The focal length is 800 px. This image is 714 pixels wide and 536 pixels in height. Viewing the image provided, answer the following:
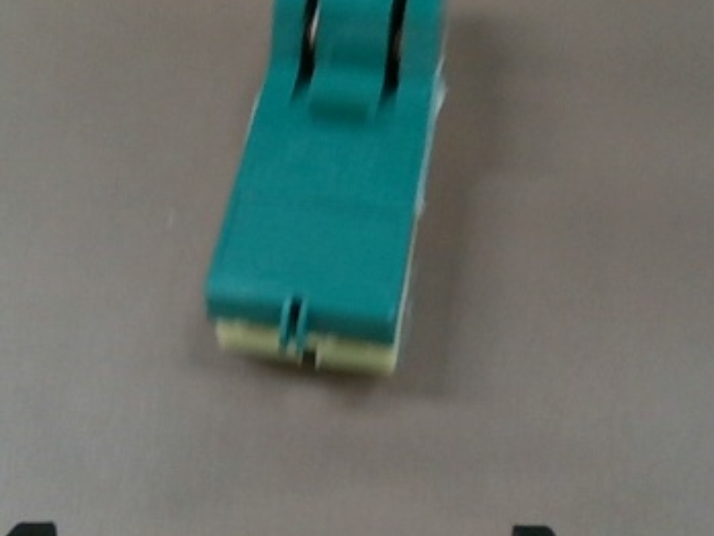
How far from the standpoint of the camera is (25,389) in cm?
19.0

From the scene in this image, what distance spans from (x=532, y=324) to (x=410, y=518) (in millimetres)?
58

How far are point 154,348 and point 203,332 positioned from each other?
1.3 cm

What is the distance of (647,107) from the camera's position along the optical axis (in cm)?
23.7

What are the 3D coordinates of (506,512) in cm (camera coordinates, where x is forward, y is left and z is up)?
(17.6, -3.3, -5.4)

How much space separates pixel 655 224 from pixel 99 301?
14.9 centimetres

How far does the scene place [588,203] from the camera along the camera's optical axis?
0.719ft

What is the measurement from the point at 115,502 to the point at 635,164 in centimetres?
16.4

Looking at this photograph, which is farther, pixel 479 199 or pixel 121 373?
pixel 479 199

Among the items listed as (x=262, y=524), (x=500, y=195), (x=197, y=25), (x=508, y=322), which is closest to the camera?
(x=262, y=524)

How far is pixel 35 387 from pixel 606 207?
6.14 inches

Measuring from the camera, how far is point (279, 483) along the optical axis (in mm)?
179

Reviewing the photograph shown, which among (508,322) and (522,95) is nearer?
(508,322)

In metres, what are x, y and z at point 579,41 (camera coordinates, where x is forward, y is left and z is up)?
(0.251, -0.070, 0.071)

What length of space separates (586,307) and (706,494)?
51mm

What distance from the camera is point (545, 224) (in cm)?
21.5

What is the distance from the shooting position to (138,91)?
240 mm

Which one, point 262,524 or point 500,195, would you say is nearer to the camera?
point 262,524

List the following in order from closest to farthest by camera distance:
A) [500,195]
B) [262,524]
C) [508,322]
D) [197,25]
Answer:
1. [262,524]
2. [508,322]
3. [500,195]
4. [197,25]

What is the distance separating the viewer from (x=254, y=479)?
0.180 metres

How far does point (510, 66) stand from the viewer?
0.245 meters

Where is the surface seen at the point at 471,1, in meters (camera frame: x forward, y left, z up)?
(0.260, -0.037, 0.087)

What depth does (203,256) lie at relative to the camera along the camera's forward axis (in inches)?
8.26
